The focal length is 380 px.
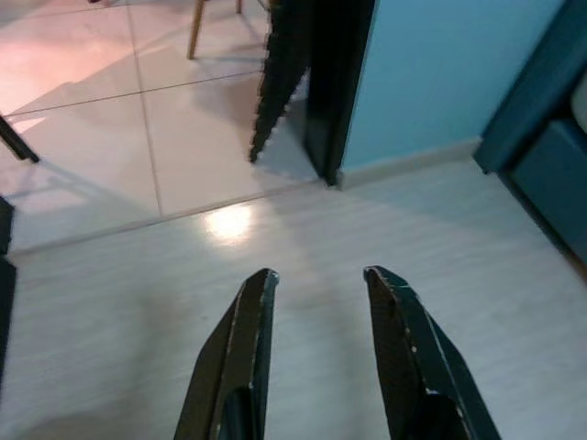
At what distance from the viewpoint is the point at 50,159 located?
1.029m

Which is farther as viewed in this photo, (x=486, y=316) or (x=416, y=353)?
(x=486, y=316)

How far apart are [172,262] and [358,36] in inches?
24.21

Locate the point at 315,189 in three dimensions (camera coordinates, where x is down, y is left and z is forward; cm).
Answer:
(-7.6, -4.9, 99.8)

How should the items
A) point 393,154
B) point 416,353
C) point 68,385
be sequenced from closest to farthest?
point 416,353 → point 68,385 → point 393,154

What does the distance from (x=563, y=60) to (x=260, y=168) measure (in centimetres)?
72.6

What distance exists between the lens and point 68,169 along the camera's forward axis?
1009 mm

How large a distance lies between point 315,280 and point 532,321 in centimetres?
49.1

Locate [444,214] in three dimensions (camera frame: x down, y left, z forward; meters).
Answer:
(-0.010, -0.380, 0.968)

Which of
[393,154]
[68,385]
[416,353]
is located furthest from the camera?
[393,154]

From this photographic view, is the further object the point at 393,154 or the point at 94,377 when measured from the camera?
the point at 393,154

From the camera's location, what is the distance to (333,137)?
86.0 centimetres

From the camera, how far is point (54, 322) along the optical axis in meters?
0.813

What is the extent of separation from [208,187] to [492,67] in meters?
0.724

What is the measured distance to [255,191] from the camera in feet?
3.247

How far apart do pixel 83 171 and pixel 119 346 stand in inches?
19.28

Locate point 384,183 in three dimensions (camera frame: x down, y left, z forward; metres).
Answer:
(-0.092, -0.237, 1.014)

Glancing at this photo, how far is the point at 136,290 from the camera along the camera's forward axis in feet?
2.757

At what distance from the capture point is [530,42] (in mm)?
808

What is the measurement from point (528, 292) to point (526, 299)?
19mm

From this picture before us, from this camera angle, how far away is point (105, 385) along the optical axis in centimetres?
78.0

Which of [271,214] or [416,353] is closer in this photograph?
[416,353]

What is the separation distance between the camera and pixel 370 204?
3.203 feet
